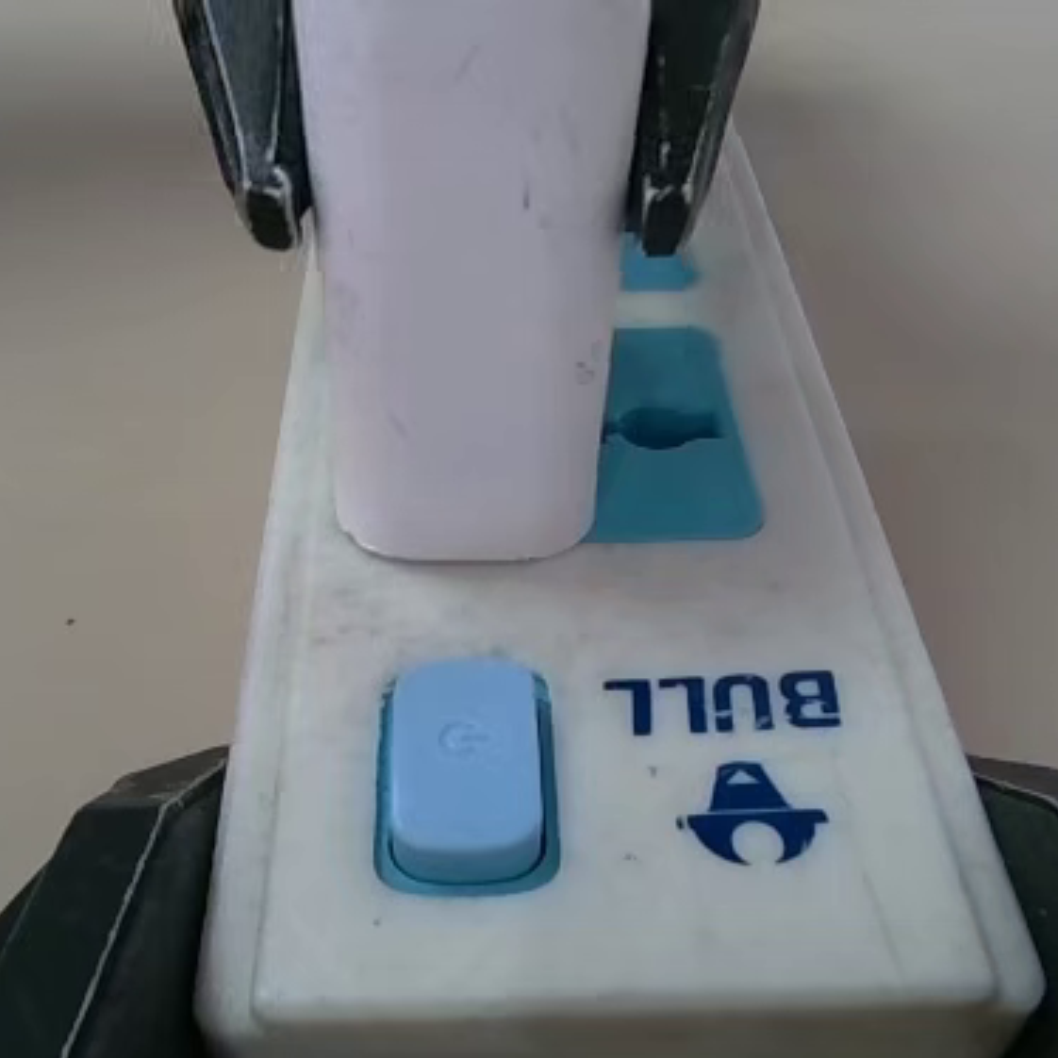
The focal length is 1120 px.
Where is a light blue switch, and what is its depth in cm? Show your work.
Position in the image: (465, 765)
Opposite edges: (386, 772), (541, 772)
Size in pixels = 541 - 386 = 155 px
Physical size ≈ 1.1 cm
Depth = focal length · physical size / size in pixels = 1120 · 1.1 / 155 = 7.9 cm
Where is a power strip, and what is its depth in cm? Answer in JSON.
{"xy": [717, 917], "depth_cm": 7.4}
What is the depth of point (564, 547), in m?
0.096
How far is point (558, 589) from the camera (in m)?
0.094
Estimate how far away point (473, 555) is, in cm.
9.5
